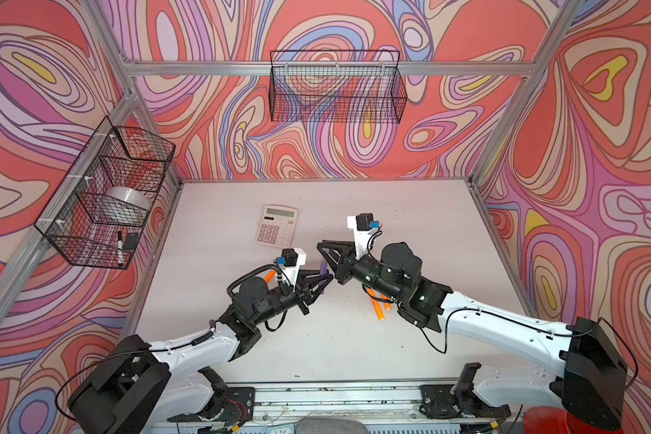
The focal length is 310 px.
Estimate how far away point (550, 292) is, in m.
0.886
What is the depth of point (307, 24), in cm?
86.5
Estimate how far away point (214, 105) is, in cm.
103.3
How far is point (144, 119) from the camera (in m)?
1.028
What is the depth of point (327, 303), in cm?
91.5
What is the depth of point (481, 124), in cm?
111.1
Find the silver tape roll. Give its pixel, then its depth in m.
(135, 198), 0.746 m
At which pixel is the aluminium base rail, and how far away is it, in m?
(382, 402), 0.760 m
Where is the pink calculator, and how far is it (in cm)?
(275, 228), 106.3 cm
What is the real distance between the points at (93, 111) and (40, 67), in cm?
16.3
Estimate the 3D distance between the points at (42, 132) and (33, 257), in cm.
25.9
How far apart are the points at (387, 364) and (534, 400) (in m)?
0.346
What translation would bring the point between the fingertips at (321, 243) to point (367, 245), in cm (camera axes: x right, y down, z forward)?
9.5, -0.4, -5.9
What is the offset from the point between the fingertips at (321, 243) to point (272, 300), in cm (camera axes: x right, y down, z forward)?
-10.6, 11.8, -4.0
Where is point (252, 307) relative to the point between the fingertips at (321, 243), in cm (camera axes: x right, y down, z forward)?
-13.8, 11.4, -9.8
